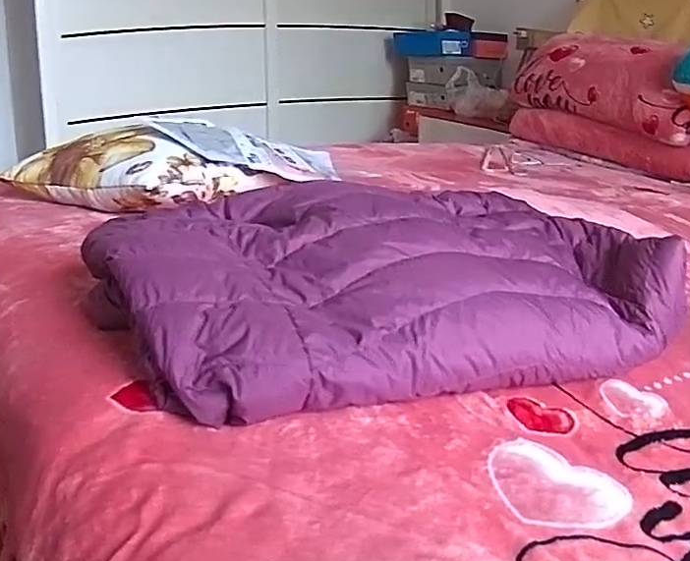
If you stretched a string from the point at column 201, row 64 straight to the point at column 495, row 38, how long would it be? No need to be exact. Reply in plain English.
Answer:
Roughly 1.05 m.
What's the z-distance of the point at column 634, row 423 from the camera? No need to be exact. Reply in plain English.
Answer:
The camera is 0.48 m from the point at column 634, row 423.
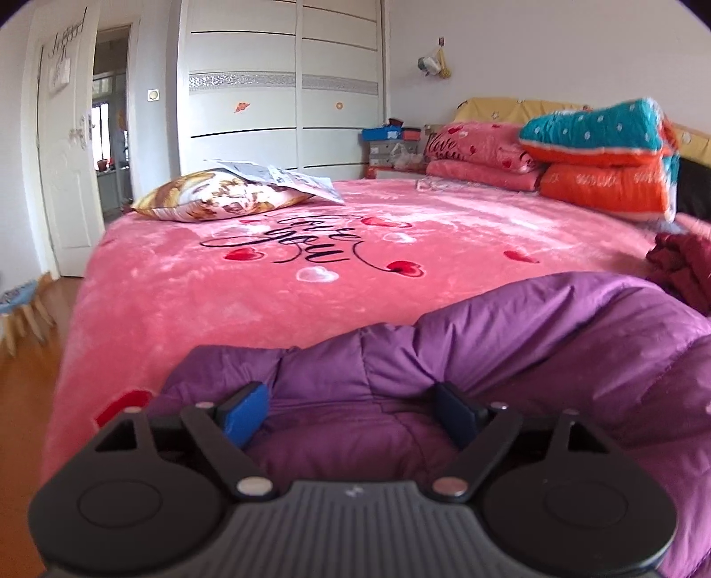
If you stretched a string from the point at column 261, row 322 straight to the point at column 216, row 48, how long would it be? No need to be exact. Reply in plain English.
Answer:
Roughly 2.10 m.
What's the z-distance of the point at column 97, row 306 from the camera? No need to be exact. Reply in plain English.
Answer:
The camera is 0.28 m from the point at column 97, row 306.
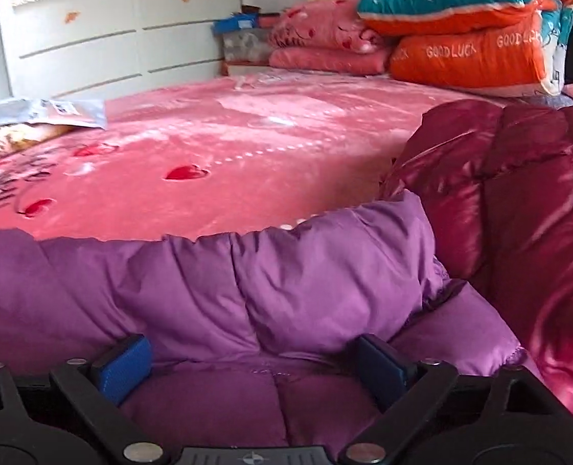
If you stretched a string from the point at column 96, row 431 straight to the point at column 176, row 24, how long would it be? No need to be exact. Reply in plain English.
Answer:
Roughly 2.68 m.
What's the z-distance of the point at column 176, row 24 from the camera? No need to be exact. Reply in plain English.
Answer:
The camera is 2.20 m from the point at column 176, row 24.
